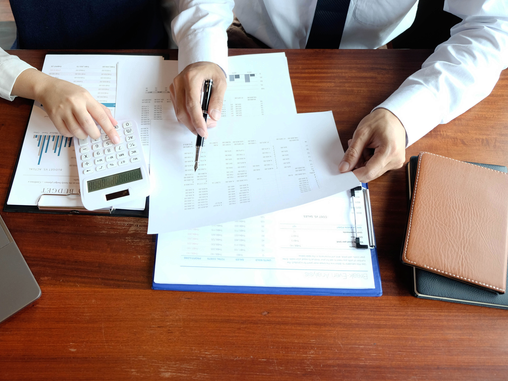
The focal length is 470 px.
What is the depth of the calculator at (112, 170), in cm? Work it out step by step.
Endpoints: (121, 120), (138, 199)
True size: about 12.4 cm
Size in pixels = sqrt((138 - 121)^2 + (199 - 120)^2) = 81 px
Depth = focal length * true size / size in pixels = 470 * 12.4 / 81 = 72.0 cm
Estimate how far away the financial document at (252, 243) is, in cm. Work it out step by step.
Endpoints: (153, 283), (353, 236)
True size: about 29.9 cm
Size in pixels = sqrt((353 - 153)^2 + (283 - 236)^2) = 205 px
Depth = focal length * true size / size in pixels = 470 * 29.9 / 205 = 68.6 cm
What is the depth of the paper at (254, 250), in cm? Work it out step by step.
Endpoints: (157, 244), (375, 250)
True size: about 31.8 cm
Size in pixels = sqrt((375 - 157)^2 + (250 - 244)^2) = 218 px
Depth = focal length * true size / size in pixels = 470 * 31.8 / 218 = 68.6 cm
